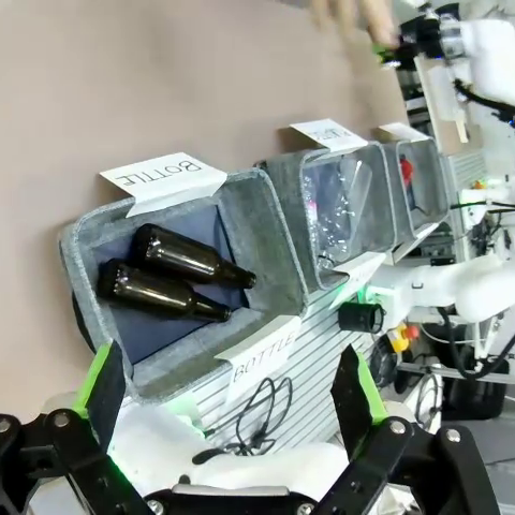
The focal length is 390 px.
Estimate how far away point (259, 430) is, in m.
0.852
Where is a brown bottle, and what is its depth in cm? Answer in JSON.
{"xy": [161, 249], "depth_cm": 48.3}
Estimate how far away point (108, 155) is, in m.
0.486
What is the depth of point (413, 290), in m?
1.000
